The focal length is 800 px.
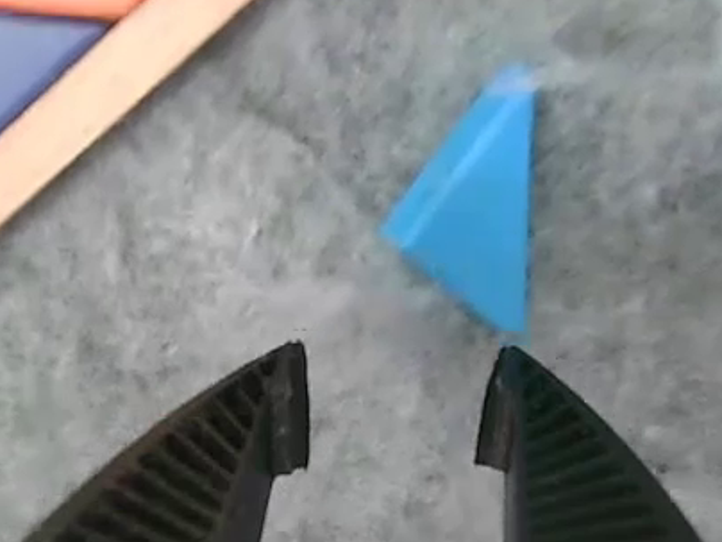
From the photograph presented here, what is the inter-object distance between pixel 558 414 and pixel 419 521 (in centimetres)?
6.8

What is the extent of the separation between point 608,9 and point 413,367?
7.2 centimetres

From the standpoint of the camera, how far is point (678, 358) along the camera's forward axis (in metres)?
0.152

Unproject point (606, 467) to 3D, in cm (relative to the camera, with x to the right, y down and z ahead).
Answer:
(3.1, 2.5, 10.2)

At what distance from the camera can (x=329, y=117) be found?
13.2cm

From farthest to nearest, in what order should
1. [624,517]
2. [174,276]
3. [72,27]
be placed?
[174,276]
[72,27]
[624,517]

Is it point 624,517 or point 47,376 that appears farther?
point 47,376

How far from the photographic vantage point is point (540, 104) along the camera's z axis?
0.130m

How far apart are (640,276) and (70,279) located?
10.3cm

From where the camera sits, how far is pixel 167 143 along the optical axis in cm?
13.4

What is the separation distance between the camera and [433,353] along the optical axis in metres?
0.152

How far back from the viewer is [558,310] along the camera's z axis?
0.485 feet

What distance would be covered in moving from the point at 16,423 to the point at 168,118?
72 millimetres

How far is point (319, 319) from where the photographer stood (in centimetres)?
14.9

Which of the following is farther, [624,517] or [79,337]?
[79,337]

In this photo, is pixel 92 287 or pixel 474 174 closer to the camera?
pixel 474 174

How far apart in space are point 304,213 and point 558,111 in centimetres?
4.6

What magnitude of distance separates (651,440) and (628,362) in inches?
0.77

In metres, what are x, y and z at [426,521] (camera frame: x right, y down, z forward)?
(0.014, 0.052, 0.171)

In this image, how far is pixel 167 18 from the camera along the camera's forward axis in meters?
0.117

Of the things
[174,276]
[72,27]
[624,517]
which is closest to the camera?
[624,517]

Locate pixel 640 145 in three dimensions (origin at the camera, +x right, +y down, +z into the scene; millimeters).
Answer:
(47, -21, 133)

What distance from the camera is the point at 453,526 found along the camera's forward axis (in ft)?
0.561
